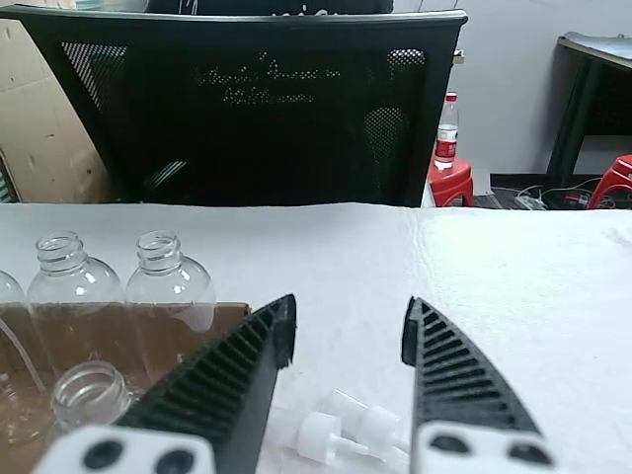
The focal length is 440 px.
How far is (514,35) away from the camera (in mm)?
1889

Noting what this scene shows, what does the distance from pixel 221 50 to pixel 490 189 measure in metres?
1.960

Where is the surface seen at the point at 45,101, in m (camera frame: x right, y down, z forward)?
(-0.767, -0.376, 1.230)

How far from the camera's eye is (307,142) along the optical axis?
60.4cm

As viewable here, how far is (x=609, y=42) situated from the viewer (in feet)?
5.845

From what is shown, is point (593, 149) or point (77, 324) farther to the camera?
point (593, 149)

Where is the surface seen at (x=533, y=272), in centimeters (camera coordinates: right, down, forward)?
(18.4, 3.0, 39.3)

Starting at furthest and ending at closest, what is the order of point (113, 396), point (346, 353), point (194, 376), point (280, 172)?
point (280, 172), point (346, 353), point (113, 396), point (194, 376)

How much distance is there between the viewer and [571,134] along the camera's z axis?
6.582 ft

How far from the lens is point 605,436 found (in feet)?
0.843

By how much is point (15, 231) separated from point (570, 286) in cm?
53.3

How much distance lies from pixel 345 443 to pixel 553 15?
6.958ft

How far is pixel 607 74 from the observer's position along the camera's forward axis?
1.856 metres

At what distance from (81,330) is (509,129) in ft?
7.207

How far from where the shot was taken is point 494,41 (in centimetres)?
190.6

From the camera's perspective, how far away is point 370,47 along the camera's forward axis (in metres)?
0.491

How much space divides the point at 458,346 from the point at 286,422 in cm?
17.9

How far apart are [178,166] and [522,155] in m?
1.940

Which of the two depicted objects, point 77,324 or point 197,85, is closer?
point 77,324

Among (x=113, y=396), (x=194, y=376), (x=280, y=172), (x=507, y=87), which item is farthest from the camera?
(x=507, y=87)

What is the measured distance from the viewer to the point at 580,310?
350 millimetres

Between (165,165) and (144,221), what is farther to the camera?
(165,165)

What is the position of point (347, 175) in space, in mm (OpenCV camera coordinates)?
(33, -90, 642)
